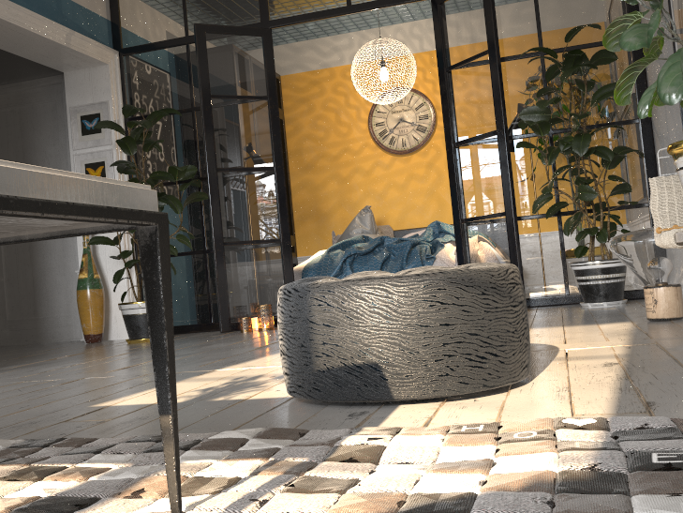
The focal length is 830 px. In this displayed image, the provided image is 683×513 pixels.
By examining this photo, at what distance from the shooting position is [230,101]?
245 inches

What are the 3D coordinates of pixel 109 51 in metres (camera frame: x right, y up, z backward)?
(-1.88, 1.66, -6.59)

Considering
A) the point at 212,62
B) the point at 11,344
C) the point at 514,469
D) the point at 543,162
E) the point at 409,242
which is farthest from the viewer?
the point at 11,344

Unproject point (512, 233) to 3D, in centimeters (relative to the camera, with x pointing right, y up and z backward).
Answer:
(113, 16, -556)

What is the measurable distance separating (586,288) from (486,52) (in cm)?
171

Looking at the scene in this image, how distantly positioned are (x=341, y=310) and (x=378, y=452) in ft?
2.21

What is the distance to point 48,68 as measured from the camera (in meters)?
7.03

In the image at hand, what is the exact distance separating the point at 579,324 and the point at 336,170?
5.16m

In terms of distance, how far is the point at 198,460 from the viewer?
5.24 feet

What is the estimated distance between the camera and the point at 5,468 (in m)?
1.64

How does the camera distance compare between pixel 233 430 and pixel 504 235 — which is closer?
pixel 233 430

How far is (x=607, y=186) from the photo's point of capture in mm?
5822

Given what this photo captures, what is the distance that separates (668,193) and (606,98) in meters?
2.12

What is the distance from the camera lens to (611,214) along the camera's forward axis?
5.36 m

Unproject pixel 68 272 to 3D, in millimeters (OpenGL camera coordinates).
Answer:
(-2376, -139, -7125)

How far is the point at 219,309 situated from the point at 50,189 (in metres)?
5.14

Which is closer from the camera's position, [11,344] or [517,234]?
[517,234]

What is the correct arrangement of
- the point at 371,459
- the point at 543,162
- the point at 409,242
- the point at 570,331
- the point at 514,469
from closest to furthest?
the point at 514,469, the point at 371,459, the point at 570,331, the point at 543,162, the point at 409,242

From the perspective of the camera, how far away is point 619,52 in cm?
580

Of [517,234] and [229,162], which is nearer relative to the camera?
[517,234]

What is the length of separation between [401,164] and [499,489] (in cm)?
777

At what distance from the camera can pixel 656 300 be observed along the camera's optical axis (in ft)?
12.9

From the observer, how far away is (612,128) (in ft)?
19.1
